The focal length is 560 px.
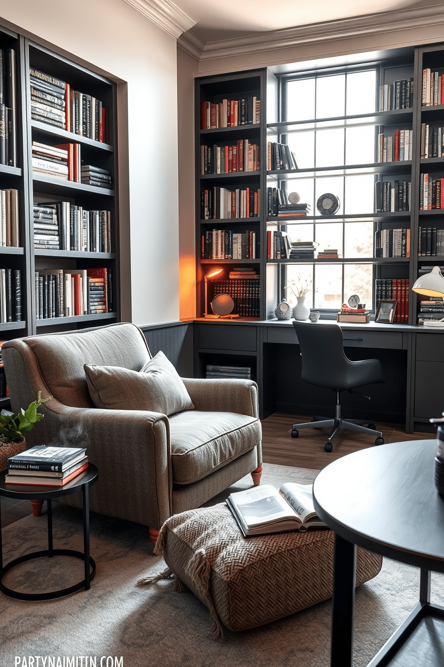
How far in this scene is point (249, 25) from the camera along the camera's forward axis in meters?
4.20

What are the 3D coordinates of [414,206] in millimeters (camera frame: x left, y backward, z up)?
(-1395, -4061, 924)

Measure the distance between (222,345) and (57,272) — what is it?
5.37 ft

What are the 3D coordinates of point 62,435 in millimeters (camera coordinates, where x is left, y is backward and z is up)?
(677, -2378, -434)

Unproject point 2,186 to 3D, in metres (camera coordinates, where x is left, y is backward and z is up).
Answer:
(1.17, -2.98, 0.78)

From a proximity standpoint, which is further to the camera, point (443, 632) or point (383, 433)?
point (383, 433)

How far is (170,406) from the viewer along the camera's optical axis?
8.91ft

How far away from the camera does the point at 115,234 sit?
3.76 meters

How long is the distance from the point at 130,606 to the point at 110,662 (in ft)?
0.89

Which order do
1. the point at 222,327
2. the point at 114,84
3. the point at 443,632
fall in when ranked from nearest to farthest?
the point at 443,632 < the point at 114,84 < the point at 222,327

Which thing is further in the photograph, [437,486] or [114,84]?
[114,84]

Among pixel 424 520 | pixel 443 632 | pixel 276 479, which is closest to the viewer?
pixel 424 520

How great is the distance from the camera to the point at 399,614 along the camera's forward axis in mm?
1831

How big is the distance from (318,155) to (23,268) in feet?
9.03

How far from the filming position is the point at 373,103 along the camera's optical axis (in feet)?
14.7

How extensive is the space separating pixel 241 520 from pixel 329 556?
12.1 inches

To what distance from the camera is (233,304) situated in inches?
184

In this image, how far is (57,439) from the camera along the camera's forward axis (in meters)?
2.40

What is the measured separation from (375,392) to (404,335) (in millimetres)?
708

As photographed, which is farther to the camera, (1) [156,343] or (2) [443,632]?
(1) [156,343]

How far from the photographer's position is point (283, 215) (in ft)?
14.7

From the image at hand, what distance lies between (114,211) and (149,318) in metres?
0.79

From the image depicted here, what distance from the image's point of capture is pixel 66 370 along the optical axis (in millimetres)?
2491
